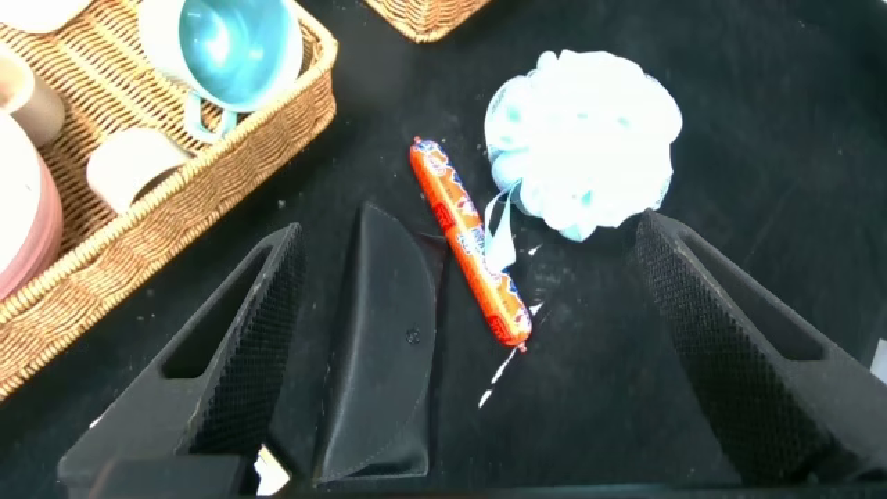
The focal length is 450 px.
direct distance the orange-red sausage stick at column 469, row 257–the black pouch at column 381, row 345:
0.09 meters
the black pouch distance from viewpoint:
0.27 meters
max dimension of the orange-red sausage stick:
0.17 meters
